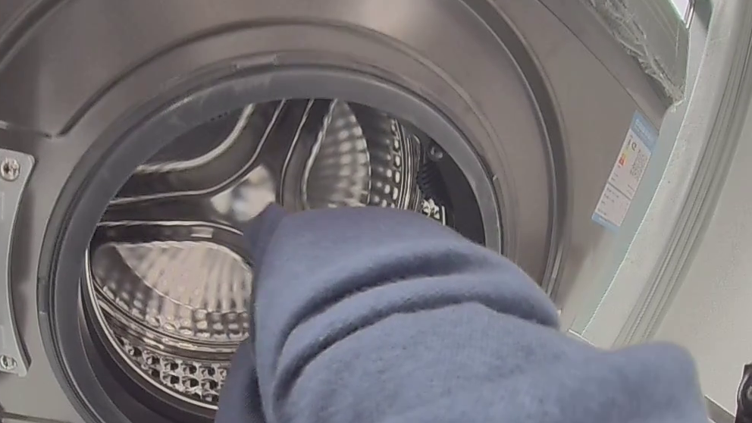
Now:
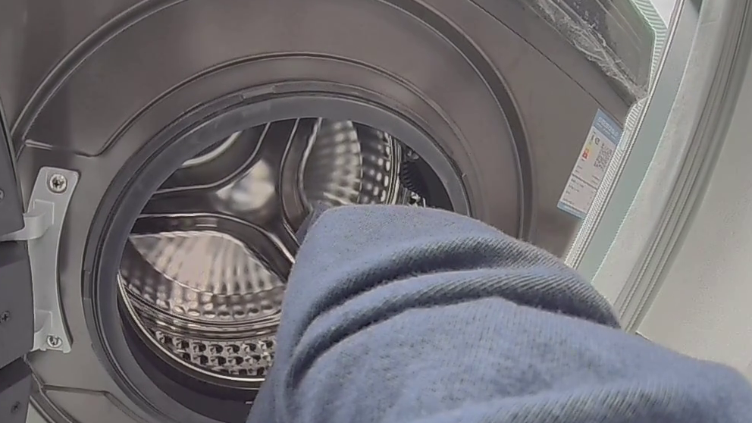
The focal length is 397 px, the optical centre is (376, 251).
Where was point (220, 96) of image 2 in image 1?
[210, 66]
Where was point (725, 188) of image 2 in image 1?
[734, 207]
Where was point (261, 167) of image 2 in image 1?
[261, 173]
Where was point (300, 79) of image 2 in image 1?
[308, 51]
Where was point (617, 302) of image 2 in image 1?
[626, 324]
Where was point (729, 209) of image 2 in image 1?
[739, 228]
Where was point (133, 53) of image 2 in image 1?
[107, 9]
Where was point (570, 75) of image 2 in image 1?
[609, 69]
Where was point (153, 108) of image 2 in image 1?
[127, 77]
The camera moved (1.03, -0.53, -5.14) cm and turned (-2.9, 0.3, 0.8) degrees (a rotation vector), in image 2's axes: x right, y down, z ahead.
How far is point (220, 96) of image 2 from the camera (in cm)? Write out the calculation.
In image 1: (210, 66)
Lens distortion: too large to triangulate
Depth by eye ~ 22.4 cm
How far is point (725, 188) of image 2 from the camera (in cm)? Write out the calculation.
In image 1: (734, 207)
Lens distortion: too large to triangulate
Depth by eye ~ 179.8 cm
